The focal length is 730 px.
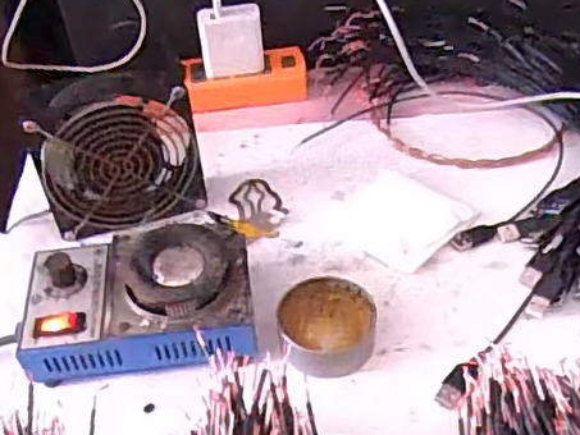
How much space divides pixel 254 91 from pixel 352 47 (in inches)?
3.99

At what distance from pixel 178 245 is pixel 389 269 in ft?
0.505

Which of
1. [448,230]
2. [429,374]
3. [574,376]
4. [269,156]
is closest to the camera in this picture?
[574,376]

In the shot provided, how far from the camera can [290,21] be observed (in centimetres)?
69.3

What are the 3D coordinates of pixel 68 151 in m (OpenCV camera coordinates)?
(-0.160, -0.048, 0.525)

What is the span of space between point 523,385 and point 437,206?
19.7 centimetres

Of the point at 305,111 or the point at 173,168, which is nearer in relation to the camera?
the point at 173,168

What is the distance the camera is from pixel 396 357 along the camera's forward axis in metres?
0.480

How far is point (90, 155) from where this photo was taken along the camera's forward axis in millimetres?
533

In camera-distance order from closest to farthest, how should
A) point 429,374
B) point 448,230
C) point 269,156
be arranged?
1. point 429,374
2. point 448,230
3. point 269,156

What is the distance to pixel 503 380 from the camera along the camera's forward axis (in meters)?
0.404

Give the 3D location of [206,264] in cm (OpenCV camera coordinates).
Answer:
(-5.3, 3.0, 46.5)

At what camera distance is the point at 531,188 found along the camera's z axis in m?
0.578

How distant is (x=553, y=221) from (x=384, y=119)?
182 mm

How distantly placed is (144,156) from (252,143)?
0.415 feet

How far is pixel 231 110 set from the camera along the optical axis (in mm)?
674

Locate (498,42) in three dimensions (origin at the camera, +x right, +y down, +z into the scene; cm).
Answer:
(18.7, -15.7, 67.5)

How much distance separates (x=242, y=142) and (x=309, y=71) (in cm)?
10.4

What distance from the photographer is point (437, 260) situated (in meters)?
0.534

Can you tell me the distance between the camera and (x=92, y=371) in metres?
0.460

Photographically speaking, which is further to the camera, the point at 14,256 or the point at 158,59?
the point at 158,59

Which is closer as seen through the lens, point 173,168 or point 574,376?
point 574,376

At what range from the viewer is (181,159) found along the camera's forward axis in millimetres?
563
